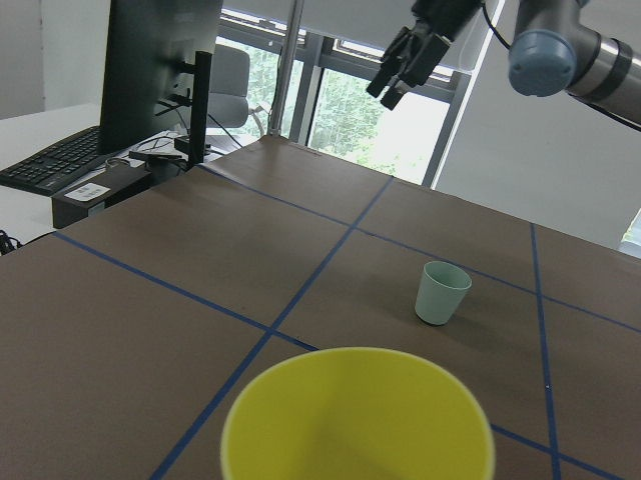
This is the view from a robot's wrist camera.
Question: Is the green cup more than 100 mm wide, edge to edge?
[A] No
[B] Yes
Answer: A

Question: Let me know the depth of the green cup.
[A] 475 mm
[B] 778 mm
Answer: B

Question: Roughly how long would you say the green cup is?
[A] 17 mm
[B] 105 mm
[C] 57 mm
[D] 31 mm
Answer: B

